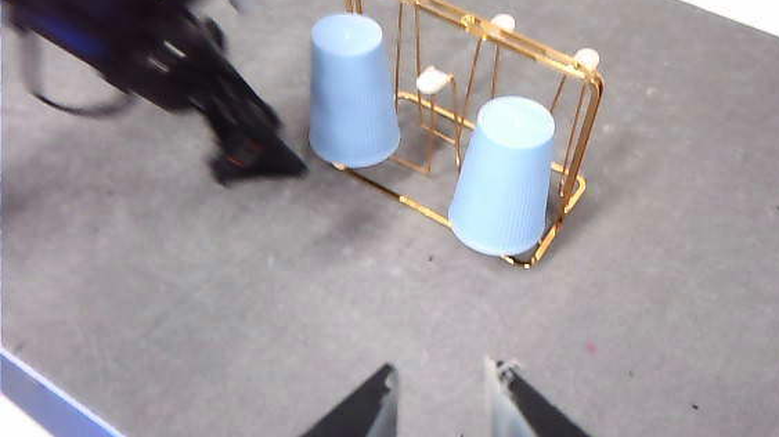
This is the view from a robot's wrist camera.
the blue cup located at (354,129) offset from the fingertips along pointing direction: 38.2 cm
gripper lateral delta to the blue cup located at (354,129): Left by 7.7 cm
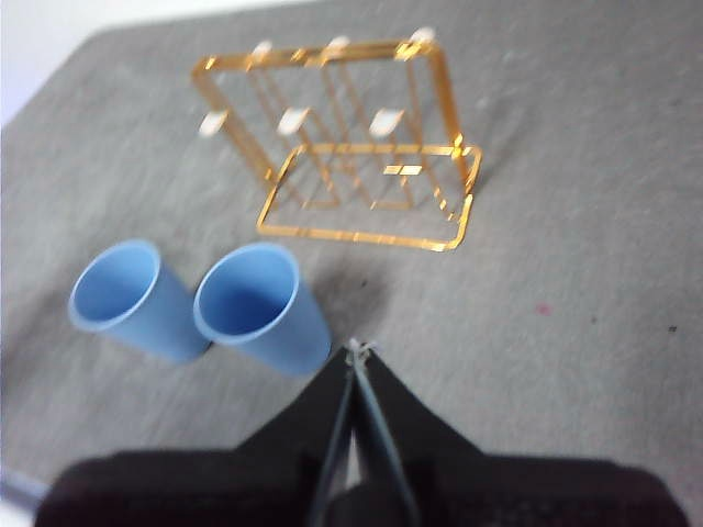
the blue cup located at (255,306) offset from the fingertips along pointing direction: 27.1 cm
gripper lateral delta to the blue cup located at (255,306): Left by 9.0 cm
